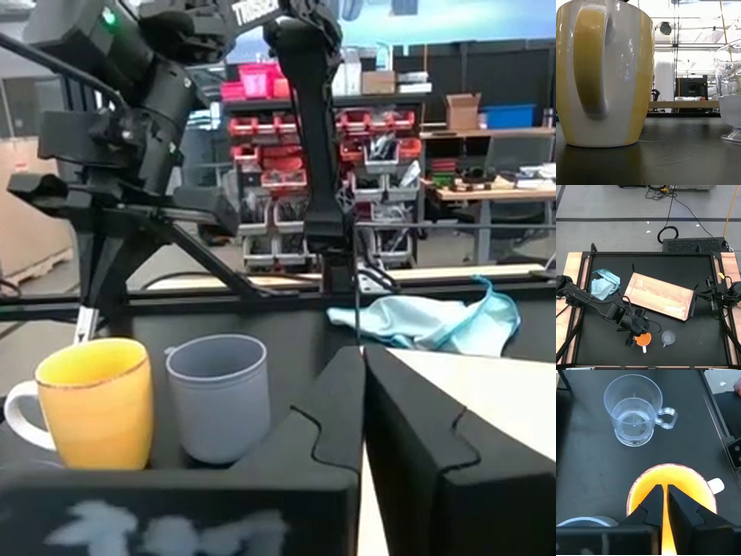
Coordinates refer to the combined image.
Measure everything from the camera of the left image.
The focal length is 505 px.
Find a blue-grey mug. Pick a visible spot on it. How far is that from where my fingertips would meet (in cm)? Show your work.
Where the fingertips would meet: pixel (359, 365), depth ≈ 10.9 cm
Blue-grey mug: pixel (219, 395), depth ≈ 39.6 cm
Ahead = object depth - fingertip depth = 39.6 - 10.9 = 28.7 cm
Right of the fingertips ≈ -8.2 cm
Down from the fingertips ≈ 7.3 cm
Total distance = √(ahead² + right² + down²) = √(28.7² + (-8.2)² + 7.3²) = 30.7 cm
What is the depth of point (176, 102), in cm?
40.0
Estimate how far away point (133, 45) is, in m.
0.362
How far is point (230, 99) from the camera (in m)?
2.282
